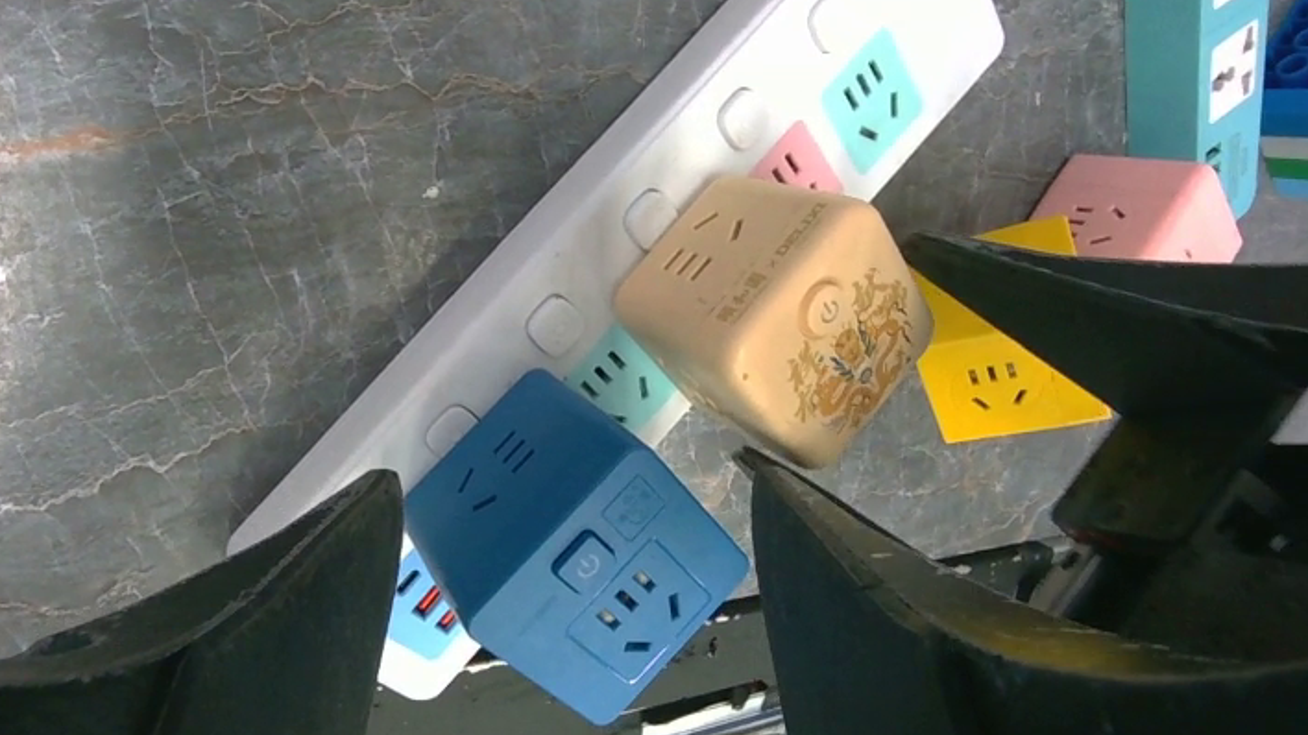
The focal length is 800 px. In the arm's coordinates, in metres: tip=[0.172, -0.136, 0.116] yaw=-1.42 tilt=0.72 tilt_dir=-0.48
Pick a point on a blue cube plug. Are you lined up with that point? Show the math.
Blue cube plug: pixel (573, 545)
Where the gripper would land if lowered vertically: (439, 375)
Error right in the image: about 0.011 m
Error up in the image: about -0.027 m
Image right, in the arm's axes = (cos(yaw), sin(yaw)) = (cos(-1.42), sin(-1.42)) = (0.150, -0.989)
Image up, in the arm's axes = (-sin(yaw), cos(yaw)) = (0.989, 0.150)
Move = error right * image right + error up * image up = 0.011 * (0.150, -0.989) + (-0.027) * (0.989, 0.150) = (-0.025, -0.015) m
New position = tip + move = (0.172, -0.136) + (-0.025, -0.015) = (0.147, -0.151) m
Length of the move = sqrt((-0.025)^2 + (-0.015)^2) = 0.029 m
Lined up (within 0.02 m)? 0.029 >= 0.02, so no
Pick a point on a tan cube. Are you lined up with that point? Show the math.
Tan cube: pixel (767, 313)
Where the gripper would land if lowered vertically: (439, 375)
Error right in the image: about 0.062 m
Error up in the image: about 0.022 m
Image right, in the arm's axes = (cos(yaw), sin(yaw)) = (cos(-1.42), sin(-1.42)) = (0.150, -0.989)
Image up, in the arm's axes = (-sin(yaw), cos(yaw)) = (0.989, 0.150)
Move = error right * image right + error up * image up = 0.062 * (0.150, -0.989) + 0.022 * (0.989, 0.150) = (0.031, -0.058) m
New position = tip + move = (0.172, -0.136) + (0.031, -0.058) = (0.203, -0.194) m
Length of the move = sqrt(0.031^2 + (-0.058)^2) = 0.066 m
Lined up (within 0.02 m)? 0.066 >= 0.02, so no
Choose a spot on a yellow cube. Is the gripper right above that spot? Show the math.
Yellow cube: pixel (998, 377)
Where the gripper would land if lowered vertically: (439, 375)
Error right in the image: about 0.202 m
Error up in the image: about -0.025 m
Image right, in the arm's axes = (cos(yaw), sin(yaw)) = (cos(-1.42), sin(-1.42)) = (0.150, -0.989)
Image up, in the arm's axes = (-sin(yaw), cos(yaw)) = (0.989, 0.150)
Move = error right * image right + error up * image up = 0.202 * (0.150, -0.989) + (-0.025) * (0.989, 0.150) = (0.006, -0.204) m
New position = tip + move = (0.172, -0.136) + (0.006, -0.204) = (0.178, -0.340) m
Length of the move = sqrt(0.006^2 + (-0.204)^2) = 0.204 m
Lined up (within 0.02 m)? 0.204 >= 0.02, so no
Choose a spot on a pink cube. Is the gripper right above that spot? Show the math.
Pink cube: pixel (1135, 211)
Where the gripper would land if lowered vertically: (439, 375)
Error right in the image: about 0.290 m
Error up in the image: about 0.030 m
Image right, in the arm's axes = (cos(yaw), sin(yaw)) = (cos(-1.42), sin(-1.42)) = (0.150, -0.989)
Image up, in the arm's axes = (-sin(yaw), cos(yaw)) = (0.989, 0.150)
Move = error right * image right + error up * image up = 0.290 * (0.150, -0.989) + 0.030 * (0.989, 0.150) = (0.073, -0.282) m
New position = tip + move = (0.172, -0.136) + (0.073, -0.282) = (0.245, -0.418) m
Length of the move = sqrt(0.073^2 + (-0.282)^2) = 0.291 m
Lined up (within 0.02 m)? 0.291 >= 0.02, so no
